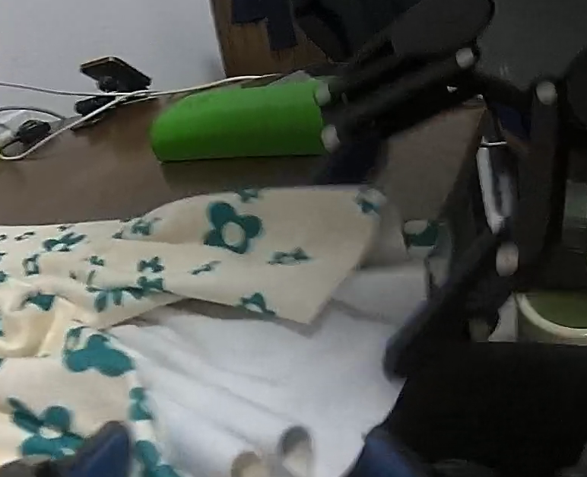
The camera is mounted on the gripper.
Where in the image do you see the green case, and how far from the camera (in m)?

[239, 119], 0.36 m

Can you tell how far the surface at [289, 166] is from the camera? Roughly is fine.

around 0.34 m

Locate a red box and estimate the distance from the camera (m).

There isn't a red box in this view.

